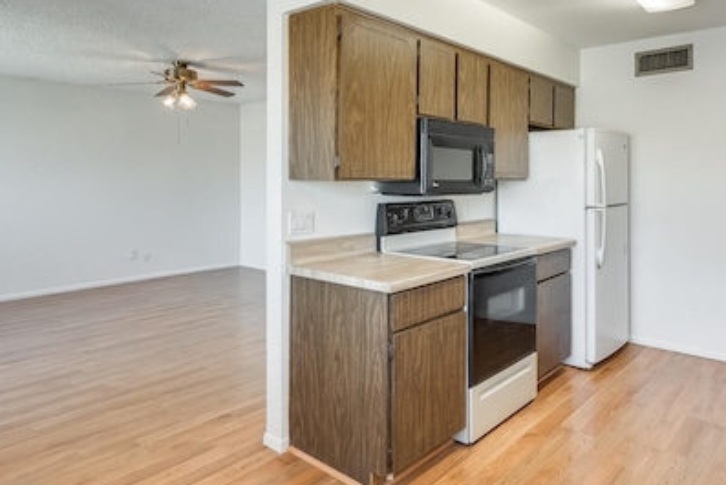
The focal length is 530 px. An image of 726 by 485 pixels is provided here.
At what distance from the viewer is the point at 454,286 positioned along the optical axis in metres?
2.59

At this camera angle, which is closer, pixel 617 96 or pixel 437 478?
pixel 437 478

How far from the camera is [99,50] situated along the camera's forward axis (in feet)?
14.7

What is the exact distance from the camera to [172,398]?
3.41 meters

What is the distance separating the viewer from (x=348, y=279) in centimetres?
236

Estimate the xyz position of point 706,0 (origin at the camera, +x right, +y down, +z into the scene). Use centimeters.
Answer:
(214, -150, 312)

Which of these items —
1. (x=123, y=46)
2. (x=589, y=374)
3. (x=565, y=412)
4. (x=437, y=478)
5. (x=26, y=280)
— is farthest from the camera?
(x=26, y=280)

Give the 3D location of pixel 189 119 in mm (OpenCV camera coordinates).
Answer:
(-2430, -1730, 7229)

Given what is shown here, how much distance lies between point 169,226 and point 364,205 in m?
4.98

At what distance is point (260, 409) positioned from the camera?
3.25m

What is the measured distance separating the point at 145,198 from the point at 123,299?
60.5 inches

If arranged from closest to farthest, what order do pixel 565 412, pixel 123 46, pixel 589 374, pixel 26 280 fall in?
1. pixel 565 412
2. pixel 589 374
3. pixel 123 46
4. pixel 26 280

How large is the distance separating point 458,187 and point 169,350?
269 cm

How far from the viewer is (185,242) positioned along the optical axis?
24.4 ft

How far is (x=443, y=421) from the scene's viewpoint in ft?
8.47

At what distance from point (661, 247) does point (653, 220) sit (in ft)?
0.70

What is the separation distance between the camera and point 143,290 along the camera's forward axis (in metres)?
6.46

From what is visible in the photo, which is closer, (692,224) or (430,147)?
(430,147)

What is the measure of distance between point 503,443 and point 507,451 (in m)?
0.07

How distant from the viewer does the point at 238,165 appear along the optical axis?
26.1 feet

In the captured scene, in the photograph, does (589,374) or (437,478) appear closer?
(437,478)

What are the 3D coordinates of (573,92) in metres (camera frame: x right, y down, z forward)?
(1.80, -1.29, 4.40)

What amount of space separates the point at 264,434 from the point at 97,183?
4834mm
